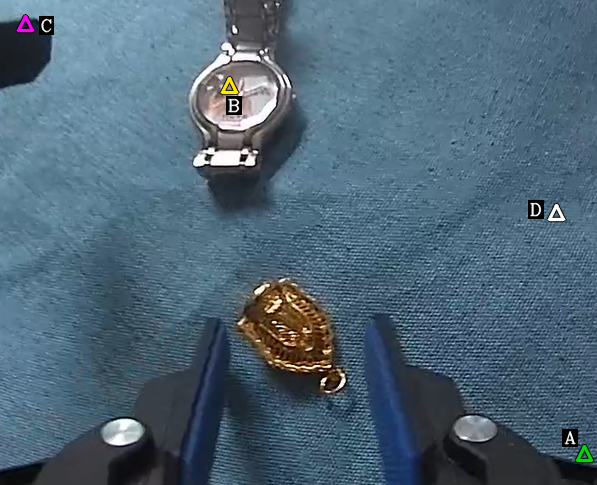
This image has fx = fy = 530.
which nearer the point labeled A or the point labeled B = point labeled A
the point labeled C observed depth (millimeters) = 117
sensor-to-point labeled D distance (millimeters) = 129
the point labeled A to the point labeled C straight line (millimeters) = 178
